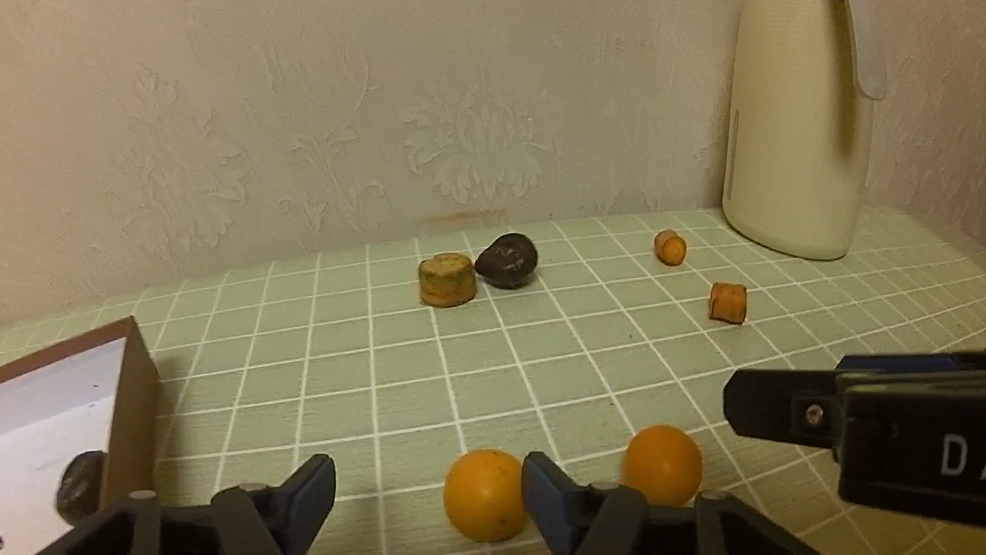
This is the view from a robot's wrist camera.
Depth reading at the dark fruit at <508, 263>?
The dark fruit at <508, 263> sits about 31.3 cm away.
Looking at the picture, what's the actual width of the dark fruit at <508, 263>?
Around 3.9 cm across.
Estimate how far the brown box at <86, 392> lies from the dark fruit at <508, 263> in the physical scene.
27.8 cm or so.
